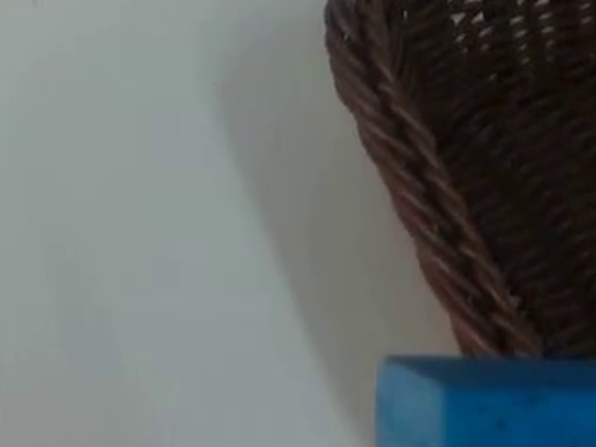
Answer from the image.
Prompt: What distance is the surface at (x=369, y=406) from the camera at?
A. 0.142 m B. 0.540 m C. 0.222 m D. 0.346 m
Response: D

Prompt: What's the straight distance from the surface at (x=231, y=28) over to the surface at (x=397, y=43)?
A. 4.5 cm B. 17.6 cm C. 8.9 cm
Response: C

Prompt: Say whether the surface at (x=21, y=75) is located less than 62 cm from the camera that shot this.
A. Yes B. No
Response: A

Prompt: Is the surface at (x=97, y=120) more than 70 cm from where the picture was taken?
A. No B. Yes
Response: A

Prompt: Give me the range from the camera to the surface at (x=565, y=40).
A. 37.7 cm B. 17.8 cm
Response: A

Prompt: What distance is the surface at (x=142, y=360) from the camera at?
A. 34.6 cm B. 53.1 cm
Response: A

